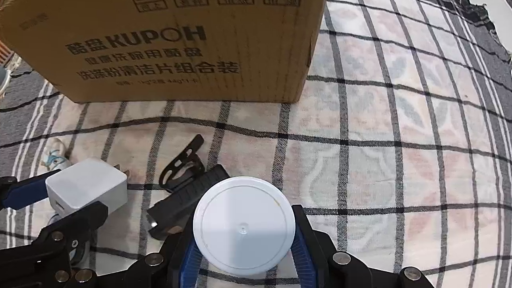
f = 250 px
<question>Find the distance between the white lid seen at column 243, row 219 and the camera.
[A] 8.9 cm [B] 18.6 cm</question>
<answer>A</answer>
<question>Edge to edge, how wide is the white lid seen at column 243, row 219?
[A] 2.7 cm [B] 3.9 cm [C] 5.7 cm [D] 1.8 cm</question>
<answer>B</answer>
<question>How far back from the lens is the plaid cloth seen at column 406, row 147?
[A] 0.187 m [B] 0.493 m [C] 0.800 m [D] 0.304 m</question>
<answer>A</answer>
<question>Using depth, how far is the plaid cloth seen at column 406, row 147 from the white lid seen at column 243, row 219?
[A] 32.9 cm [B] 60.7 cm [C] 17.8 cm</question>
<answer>C</answer>
